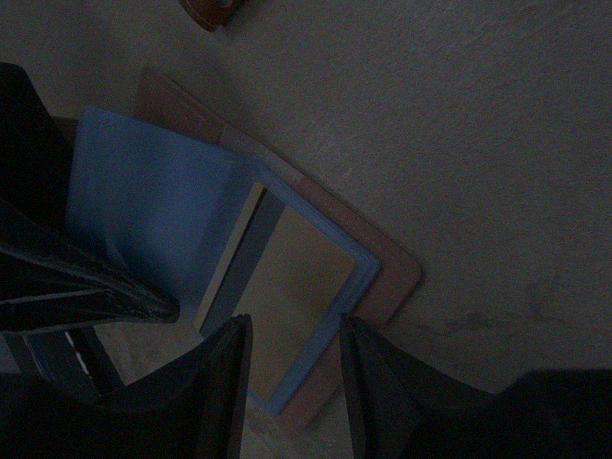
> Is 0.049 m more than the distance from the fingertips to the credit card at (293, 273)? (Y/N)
Y
